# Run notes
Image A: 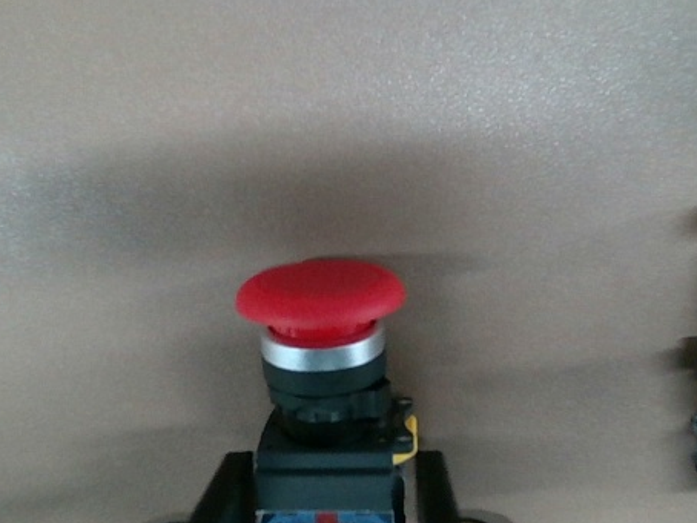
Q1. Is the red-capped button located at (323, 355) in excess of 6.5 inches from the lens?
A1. No.

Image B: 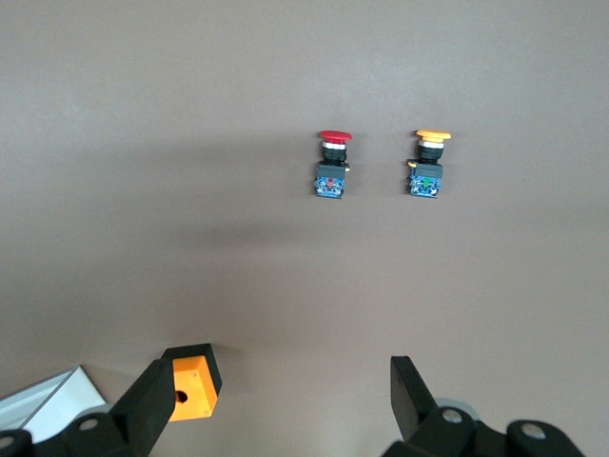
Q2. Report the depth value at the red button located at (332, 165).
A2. About 17.3 inches.

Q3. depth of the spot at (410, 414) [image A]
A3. About 6.0 inches.

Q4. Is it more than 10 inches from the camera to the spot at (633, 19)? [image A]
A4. No.

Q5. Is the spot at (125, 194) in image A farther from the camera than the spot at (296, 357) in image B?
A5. No.

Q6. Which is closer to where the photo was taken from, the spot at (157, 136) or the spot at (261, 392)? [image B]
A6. The spot at (157, 136).

